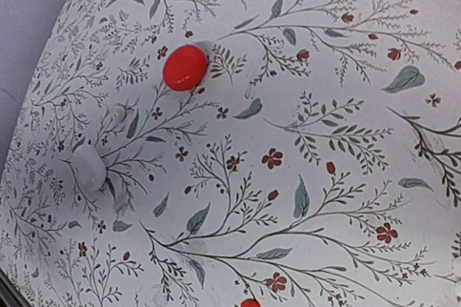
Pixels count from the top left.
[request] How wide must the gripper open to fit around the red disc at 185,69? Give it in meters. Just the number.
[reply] 0.048
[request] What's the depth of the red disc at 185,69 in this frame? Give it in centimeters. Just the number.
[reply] 30.1
